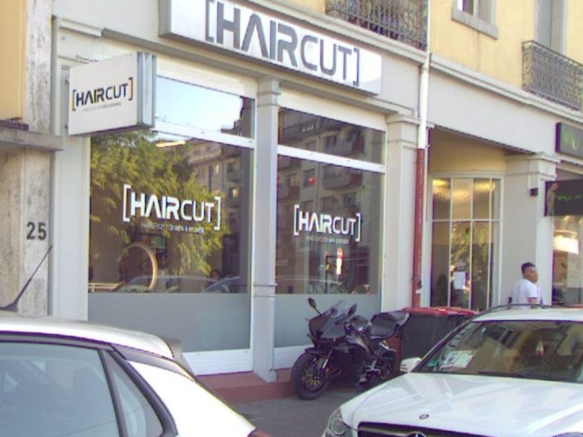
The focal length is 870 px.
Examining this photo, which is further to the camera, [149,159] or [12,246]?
[149,159]

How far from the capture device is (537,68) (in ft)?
53.7

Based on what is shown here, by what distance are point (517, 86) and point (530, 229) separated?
8.63 feet

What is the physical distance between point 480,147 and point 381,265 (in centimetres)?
463

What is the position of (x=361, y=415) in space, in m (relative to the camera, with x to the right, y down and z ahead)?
(0.42, 1.20, 5.72)

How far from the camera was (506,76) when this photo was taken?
15105 millimetres

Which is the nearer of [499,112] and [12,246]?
[12,246]

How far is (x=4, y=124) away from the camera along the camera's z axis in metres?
6.99

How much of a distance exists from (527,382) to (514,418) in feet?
2.14

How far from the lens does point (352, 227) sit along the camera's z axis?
12094 millimetres

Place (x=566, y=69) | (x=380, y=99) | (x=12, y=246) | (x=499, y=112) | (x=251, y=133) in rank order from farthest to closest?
(x=566, y=69) > (x=499, y=112) > (x=380, y=99) > (x=251, y=133) > (x=12, y=246)

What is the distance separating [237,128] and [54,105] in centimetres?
288

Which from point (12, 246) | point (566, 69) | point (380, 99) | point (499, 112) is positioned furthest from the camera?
point (566, 69)

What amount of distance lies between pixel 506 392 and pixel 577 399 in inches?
14.6

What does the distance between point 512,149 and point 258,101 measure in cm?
774

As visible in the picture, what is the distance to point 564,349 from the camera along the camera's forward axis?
8324 mm

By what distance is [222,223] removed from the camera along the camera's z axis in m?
9.91

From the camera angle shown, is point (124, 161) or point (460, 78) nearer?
point (460, 78)

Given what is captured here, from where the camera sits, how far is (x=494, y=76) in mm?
14868

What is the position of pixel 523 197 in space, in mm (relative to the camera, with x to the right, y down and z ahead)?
(3893, -314, 16928)

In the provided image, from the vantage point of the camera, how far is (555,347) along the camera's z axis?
8298 millimetres

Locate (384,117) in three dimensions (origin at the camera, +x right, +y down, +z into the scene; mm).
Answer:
(1186, -1323, 12838)

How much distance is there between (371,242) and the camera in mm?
12633
